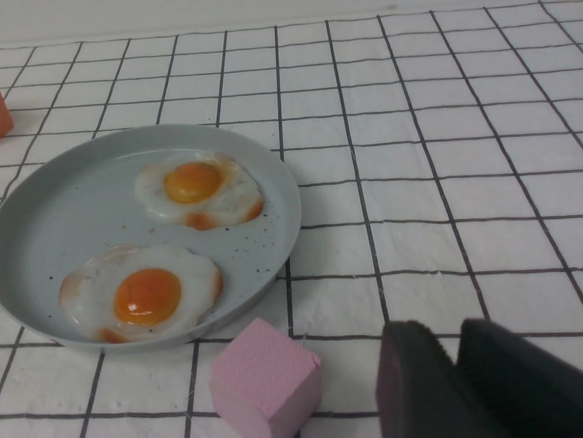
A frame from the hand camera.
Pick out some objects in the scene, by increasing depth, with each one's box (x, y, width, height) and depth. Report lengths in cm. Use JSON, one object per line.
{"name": "pink cube", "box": [209, 318, 112, 120], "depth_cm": 21.9}
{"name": "fried egg", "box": [59, 245, 164, 98], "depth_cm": 29.4}
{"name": "fried egg", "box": [135, 151, 129, 80], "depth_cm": 35.1}

